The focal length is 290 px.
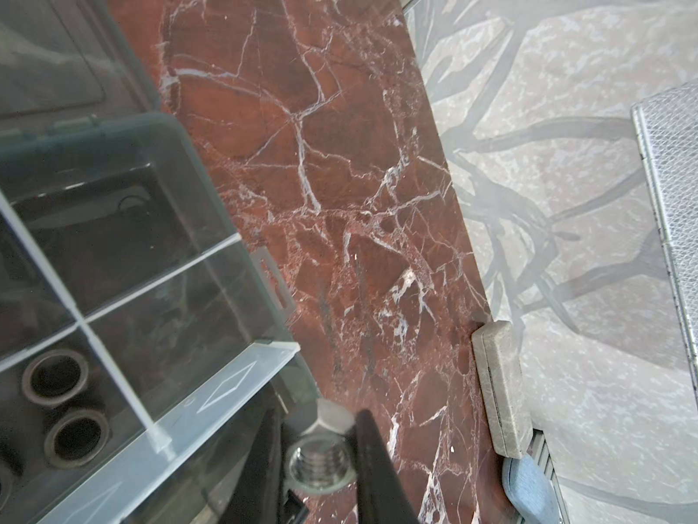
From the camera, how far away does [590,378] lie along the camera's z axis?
0.486m

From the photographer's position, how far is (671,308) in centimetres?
40.5

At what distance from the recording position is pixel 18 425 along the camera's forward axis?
0.394ft

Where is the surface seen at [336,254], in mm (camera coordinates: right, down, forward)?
(-13, -6, 271)

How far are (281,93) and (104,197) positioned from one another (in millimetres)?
162

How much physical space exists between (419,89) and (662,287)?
397mm

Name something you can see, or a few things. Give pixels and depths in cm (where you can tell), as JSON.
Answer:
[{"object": "cells", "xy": [47, 280]}, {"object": "shiny silver hex nut", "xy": [322, 453], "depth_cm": 7.4}]

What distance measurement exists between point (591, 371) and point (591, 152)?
0.308 m

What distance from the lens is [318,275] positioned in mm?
254

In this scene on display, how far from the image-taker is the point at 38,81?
0.140 metres

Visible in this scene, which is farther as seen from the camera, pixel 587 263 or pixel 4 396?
pixel 587 263

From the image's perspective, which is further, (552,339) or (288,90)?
(552,339)

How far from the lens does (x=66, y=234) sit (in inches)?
5.44

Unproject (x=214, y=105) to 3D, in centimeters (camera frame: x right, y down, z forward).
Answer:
(-9.9, -10.6, 20.7)

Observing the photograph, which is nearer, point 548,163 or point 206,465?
point 206,465

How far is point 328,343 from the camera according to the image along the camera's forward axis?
0.825 ft

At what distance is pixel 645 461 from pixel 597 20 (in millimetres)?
580

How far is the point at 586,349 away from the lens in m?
0.474
